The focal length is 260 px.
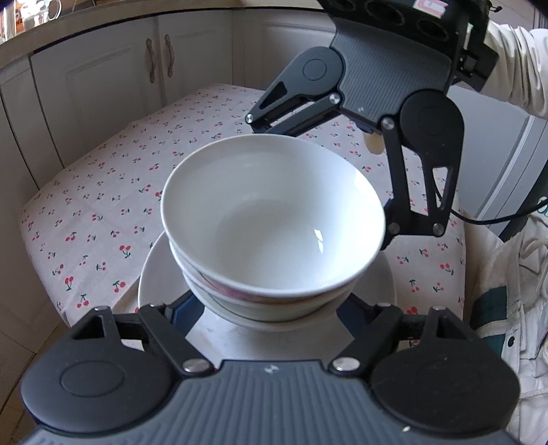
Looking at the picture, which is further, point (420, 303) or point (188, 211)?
point (420, 303)

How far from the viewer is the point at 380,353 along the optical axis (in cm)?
6.6

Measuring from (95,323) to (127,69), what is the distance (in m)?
0.727

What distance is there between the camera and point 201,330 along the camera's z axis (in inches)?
7.48

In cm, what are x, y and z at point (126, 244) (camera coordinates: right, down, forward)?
(-16.5, 1.6, 25.5)

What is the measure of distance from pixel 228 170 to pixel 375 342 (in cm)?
12.1

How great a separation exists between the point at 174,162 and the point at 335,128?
29.1 centimetres

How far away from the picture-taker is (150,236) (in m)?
0.264

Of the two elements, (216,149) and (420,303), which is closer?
(216,149)

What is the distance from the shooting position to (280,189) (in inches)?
6.27

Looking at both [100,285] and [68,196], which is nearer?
[100,285]

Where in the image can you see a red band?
[226,291]

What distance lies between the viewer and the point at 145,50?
526 mm

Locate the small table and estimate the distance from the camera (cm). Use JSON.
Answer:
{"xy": [86, 219], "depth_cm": 27.3}

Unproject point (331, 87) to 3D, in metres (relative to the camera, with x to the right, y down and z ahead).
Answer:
(0.038, -0.094, 0.145)

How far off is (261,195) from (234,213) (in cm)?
2.0

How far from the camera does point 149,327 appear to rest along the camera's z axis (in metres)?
0.078

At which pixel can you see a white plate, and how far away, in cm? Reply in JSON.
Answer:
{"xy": [158, 281], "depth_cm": 19.5}

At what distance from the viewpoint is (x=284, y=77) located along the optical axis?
16.2 centimetres

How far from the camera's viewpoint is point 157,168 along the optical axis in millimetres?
344
